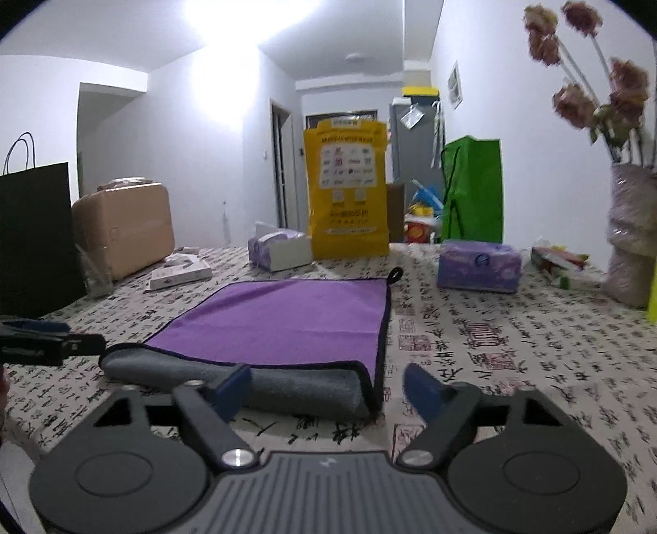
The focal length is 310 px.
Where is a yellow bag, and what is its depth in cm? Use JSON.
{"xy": [345, 150], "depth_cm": 56.1}
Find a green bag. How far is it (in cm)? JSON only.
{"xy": [473, 214], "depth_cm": 54.8}
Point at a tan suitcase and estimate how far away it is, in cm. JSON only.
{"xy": [128, 221], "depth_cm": 63.0}
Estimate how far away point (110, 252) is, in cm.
57.3
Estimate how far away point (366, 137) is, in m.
0.566
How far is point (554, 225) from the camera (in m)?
0.798
